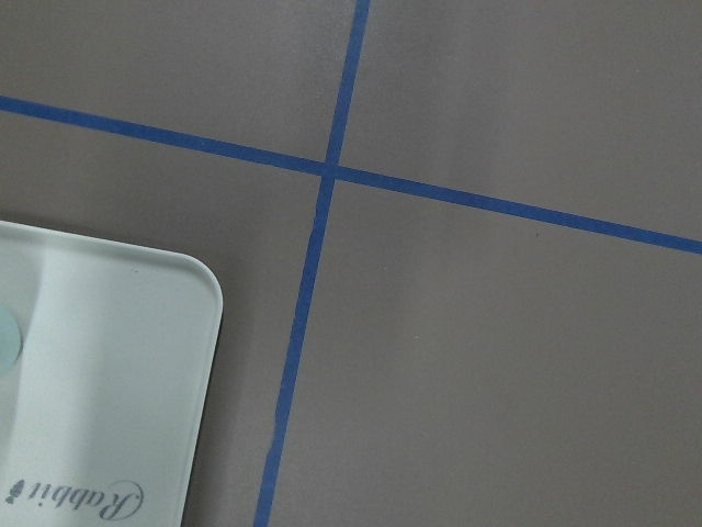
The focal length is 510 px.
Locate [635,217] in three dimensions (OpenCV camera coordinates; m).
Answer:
(0.222, -0.034, 0.395)

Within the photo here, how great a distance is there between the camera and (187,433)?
35.4 centimetres

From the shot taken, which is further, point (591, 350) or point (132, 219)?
point (591, 350)

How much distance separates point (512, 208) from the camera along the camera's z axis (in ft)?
1.265

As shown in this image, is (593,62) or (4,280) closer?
(4,280)

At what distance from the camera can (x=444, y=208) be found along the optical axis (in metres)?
0.380

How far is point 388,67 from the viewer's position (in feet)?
1.247

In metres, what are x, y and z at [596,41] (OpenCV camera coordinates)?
(0.193, -0.174, 0.397)

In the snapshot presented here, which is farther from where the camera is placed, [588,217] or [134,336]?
[588,217]

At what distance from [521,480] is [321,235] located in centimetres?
23.6

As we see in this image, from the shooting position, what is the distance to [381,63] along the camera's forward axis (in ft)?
1.245

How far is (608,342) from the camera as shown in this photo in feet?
1.275

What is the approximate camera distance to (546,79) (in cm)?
39.2

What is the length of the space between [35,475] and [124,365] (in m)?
0.094

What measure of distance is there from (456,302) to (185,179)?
0.217 metres

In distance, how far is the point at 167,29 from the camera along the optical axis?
365 mm

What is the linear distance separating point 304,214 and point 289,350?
99 mm

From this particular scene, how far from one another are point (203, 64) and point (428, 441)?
32.1cm

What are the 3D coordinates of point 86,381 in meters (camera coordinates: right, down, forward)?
(-0.183, 0.083, 0.348)

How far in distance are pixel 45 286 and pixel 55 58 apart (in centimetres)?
16.1

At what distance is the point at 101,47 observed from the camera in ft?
1.182
